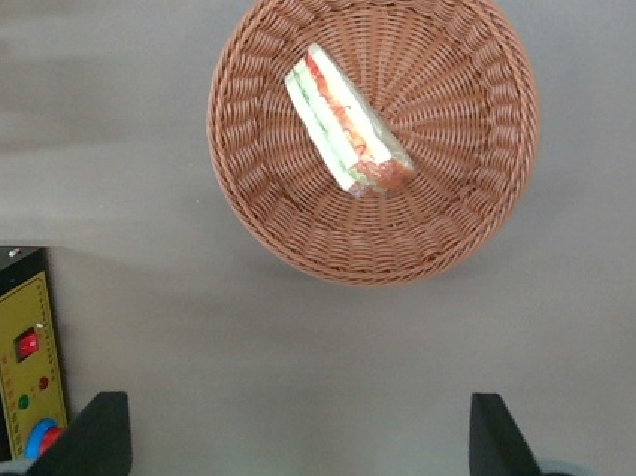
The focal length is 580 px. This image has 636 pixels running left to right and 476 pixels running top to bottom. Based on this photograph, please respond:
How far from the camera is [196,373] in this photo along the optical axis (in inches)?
26.14

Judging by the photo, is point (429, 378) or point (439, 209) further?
point (429, 378)

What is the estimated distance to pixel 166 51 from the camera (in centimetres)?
56.2

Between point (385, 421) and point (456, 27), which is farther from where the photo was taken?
point (385, 421)

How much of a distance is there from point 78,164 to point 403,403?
0.43 meters

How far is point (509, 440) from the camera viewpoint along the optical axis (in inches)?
4.75

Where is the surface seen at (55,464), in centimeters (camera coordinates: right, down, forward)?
(-5.1, 4.5, 11.8)

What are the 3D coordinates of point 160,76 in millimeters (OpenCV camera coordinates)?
(-154, -158, 570)

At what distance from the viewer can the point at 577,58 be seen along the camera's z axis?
1.708 feet

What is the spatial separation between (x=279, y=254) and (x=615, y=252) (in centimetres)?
33.8

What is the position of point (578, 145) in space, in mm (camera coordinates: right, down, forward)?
(252, -90, 543)

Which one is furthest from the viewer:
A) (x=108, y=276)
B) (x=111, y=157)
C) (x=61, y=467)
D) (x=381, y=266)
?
(x=108, y=276)

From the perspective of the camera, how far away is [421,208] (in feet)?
1.85

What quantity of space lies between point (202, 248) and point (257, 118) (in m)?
0.15

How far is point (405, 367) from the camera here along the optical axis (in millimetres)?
633

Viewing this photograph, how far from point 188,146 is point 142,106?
0.196 ft

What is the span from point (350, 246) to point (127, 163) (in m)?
0.24

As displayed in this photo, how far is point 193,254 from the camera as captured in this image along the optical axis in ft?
2.04

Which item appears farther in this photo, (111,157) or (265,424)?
(265,424)

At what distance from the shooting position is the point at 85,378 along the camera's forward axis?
2.235ft

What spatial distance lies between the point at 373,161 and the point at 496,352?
0.955 feet

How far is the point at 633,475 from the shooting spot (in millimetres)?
642

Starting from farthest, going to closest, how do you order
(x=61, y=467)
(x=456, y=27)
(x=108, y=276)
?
(x=108, y=276) → (x=456, y=27) → (x=61, y=467)
